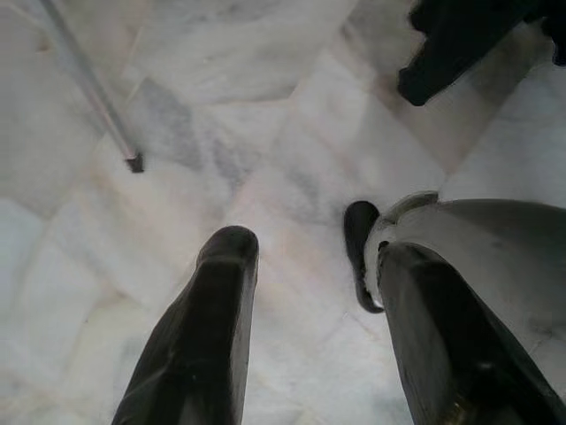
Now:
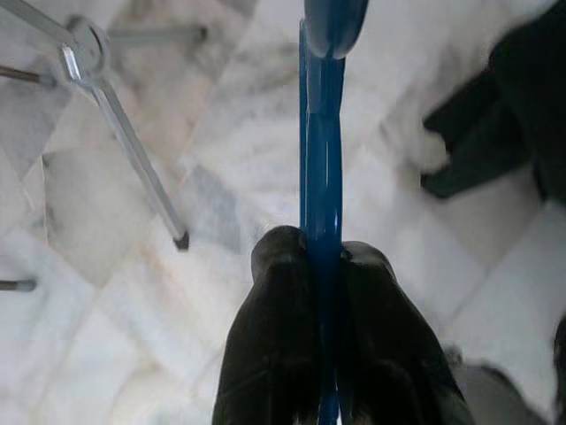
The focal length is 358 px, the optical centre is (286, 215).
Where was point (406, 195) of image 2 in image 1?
[370, 100]
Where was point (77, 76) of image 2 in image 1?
out of view
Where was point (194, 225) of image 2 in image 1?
[147, 145]
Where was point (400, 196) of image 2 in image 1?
[364, 101]
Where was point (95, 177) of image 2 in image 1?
[27, 97]
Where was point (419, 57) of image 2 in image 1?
out of view
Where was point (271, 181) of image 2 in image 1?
[228, 91]
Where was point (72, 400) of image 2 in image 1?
[32, 338]
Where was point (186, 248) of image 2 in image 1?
[141, 169]
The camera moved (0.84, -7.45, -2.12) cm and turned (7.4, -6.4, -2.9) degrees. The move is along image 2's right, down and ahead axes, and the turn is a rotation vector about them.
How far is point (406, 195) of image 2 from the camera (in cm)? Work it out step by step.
Same point in image 1: (370, 100)
Lens distortion: small
With the camera's turn undone = (370, 100) rotated by (-7.4, 6.4, 2.9) degrees = (415, 152)
Shift in y = 152 - 195 = -43 px
Pixels from centre = 152 - 215 = -63 px
Depth = (focal length × move down - pixels from centre × move ahead) / shift = (358 × (-7.45) - (-63) × (-2.12)) / (-43) = (-2667.1 - 133.56) / (-43) = -2800.66 / (-43) = 65.1 cm
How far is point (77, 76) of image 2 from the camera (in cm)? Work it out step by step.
Same point in image 1: out of view, so can't triangulate
Estimated depth ≈ 42.7 cm
